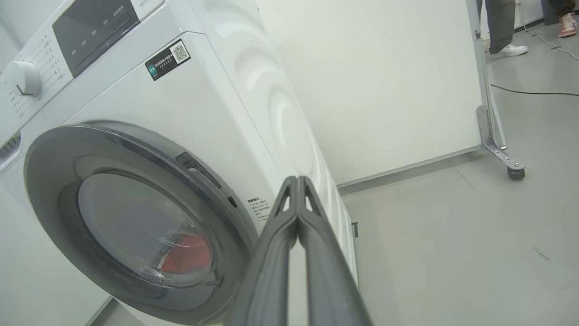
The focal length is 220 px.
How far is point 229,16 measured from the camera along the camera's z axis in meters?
0.390

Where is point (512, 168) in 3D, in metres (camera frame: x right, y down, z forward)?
(0.747, -0.041, 0.715)

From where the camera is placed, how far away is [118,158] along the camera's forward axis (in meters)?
0.332

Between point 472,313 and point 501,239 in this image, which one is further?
point 501,239

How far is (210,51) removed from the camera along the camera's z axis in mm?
292

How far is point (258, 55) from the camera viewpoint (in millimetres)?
484

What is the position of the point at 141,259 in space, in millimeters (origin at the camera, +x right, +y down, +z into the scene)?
(-356, 190, 534)

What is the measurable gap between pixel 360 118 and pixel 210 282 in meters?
0.749

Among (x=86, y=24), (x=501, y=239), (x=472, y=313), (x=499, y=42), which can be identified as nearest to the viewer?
(x=86, y=24)

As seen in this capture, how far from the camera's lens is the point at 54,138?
1.077ft

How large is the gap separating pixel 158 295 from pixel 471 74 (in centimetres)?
113.5

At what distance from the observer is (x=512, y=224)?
61.1cm

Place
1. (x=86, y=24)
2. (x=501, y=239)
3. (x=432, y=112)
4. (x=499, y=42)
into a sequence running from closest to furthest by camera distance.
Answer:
(x=86, y=24), (x=501, y=239), (x=432, y=112), (x=499, y=42)

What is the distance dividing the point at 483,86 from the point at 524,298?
675 mm

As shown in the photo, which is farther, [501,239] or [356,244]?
[356,244]

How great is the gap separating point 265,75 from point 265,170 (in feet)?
0.837

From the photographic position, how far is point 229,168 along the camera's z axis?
1.097ft

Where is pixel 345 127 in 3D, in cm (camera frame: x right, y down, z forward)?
(22.5, -21.4, 89.0)

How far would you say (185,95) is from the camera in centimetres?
29.1

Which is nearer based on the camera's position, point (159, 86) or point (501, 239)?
point (159, 86)

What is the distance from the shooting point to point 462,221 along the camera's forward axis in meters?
0.700

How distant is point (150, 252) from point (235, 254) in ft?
1.032

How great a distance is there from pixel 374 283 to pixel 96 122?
0.747 m
